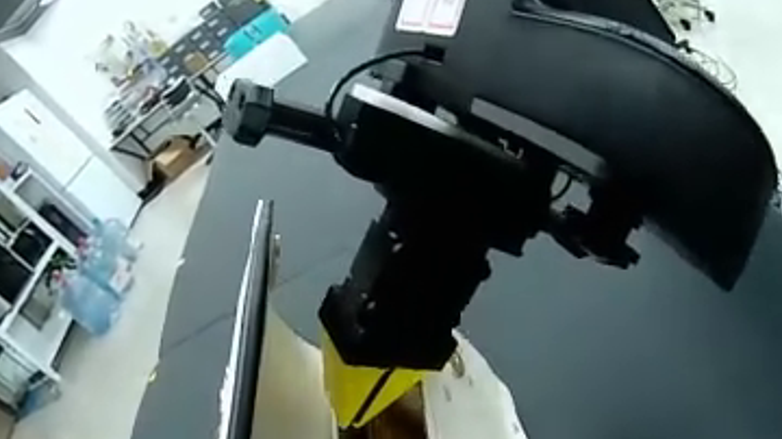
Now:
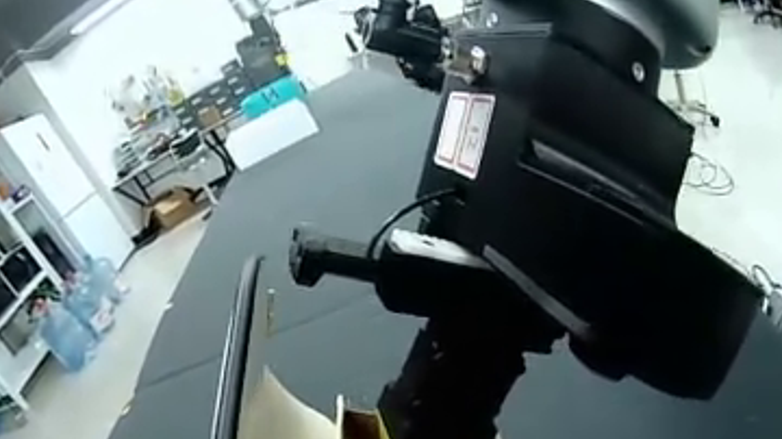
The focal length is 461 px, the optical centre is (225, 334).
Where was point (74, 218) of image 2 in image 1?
[77, 184]
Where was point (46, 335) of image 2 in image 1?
[68, 305]
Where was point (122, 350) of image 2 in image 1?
[144, 307]
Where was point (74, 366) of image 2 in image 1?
[100, 329]
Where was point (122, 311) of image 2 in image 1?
[139, 268]
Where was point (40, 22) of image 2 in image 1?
[6, 1]
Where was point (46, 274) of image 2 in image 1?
[58, 245]
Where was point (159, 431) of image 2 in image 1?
[187, 394]
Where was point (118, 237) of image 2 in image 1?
[124, 196]
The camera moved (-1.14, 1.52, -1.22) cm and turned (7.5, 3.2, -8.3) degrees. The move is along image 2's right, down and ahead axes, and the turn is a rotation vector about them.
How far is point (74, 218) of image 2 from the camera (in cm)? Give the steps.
Same point in image 1: (77, 184)
Lens distortion: too large to triangulate
Estimated depth ≈ 434.0 cm
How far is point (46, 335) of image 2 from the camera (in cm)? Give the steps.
Same point in image 1: (68, 305)
Lens distortion: too large to triangulate
Estimated depth ≈ 307.0 cm
